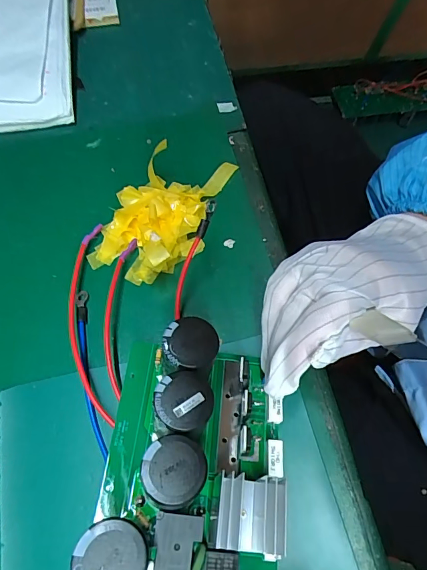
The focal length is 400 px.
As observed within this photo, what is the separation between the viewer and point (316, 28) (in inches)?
32.67

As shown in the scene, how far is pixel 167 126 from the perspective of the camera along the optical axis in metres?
0.400

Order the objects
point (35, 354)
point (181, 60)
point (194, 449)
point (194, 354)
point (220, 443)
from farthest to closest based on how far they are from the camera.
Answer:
point (181, 60) > point (35, 354) > point (220, 443) > point (194, 354) > point (194, 449)

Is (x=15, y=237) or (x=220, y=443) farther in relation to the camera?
(x=15, y=237)

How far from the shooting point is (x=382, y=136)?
3.521ft

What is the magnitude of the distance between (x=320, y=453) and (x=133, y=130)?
334 millimetres

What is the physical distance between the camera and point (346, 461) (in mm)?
275

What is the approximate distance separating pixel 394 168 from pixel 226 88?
0.653ft

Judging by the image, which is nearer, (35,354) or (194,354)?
(194,354)

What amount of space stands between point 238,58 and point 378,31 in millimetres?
320

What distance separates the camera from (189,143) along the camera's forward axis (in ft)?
1.267

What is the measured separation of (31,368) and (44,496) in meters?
0.091

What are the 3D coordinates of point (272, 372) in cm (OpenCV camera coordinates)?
(3.7, 5.4, 24.2)

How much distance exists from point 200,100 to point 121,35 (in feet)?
0.445

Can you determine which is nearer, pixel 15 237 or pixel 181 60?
pixel 15 237

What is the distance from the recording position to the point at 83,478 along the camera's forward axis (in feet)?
0.894

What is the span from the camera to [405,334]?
19.4 cm

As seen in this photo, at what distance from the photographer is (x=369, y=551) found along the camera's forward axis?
248 mm

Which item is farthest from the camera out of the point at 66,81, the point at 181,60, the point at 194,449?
the point at 181,60

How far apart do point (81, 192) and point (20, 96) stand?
0.380 ft

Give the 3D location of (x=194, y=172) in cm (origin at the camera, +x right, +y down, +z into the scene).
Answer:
(-1.7, -10.4, 37.3)

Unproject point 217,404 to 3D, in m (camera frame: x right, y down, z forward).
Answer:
(0.003, 0.084, 0.277)

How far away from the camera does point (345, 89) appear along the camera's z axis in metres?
1.028
